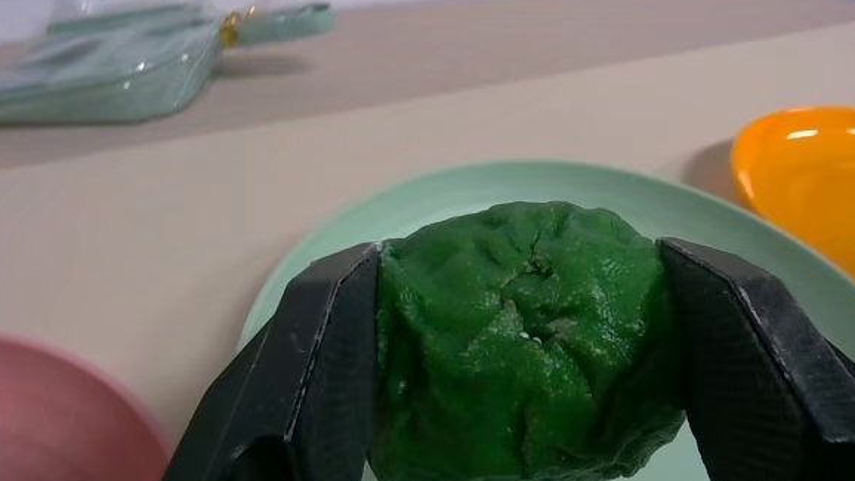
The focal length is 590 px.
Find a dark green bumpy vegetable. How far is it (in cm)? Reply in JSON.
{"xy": [519, 348], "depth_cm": 8.1}
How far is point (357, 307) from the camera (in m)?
0.083
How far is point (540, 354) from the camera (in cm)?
8.1
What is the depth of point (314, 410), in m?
0.064
